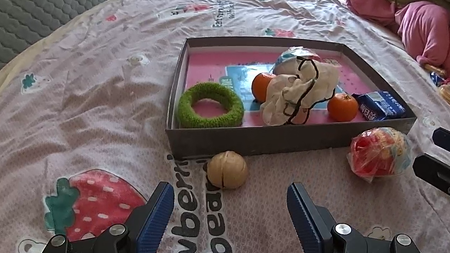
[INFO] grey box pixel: (271, 139)
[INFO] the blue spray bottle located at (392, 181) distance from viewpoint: Can't see any blue spray bottle
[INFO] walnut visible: Yes
